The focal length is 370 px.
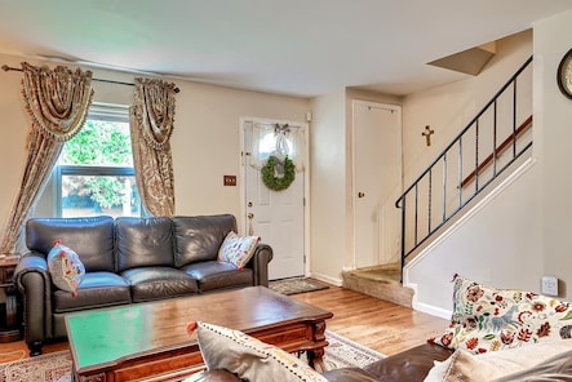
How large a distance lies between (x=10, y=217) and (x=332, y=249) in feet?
11.4

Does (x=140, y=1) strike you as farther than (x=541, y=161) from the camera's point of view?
No

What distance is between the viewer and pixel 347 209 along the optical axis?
15.1 ft

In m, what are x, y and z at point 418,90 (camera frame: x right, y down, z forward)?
(1.66, -1.26, 4.89)

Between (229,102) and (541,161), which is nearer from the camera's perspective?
(541,161)

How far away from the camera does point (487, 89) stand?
427 centimetres

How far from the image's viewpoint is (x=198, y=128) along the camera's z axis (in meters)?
4.23

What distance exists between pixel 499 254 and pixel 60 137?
3.96 metres

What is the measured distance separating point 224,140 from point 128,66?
1.32 meters

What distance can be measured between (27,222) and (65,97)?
1.19 meters

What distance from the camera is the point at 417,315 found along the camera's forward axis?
360cm

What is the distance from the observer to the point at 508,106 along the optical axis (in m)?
4.09

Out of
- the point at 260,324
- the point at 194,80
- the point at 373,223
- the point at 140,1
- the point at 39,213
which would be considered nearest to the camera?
the point at 260,324

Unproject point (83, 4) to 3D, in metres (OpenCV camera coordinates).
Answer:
(-1.33, -1.22, 2.35)

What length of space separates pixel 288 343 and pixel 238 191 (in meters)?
2.73

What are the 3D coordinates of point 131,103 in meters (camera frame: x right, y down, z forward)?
(-1.63, -0.91, 3.80)

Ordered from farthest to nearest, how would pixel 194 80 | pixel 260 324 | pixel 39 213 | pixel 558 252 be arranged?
pixel 194 80, pixel 39 213, pixel 558 252, pixel 260 324

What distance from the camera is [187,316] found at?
203 centimetres

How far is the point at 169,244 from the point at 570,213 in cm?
319

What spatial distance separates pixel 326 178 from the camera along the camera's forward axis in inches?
191

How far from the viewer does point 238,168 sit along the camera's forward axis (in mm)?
4534

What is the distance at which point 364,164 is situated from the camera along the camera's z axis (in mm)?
4752
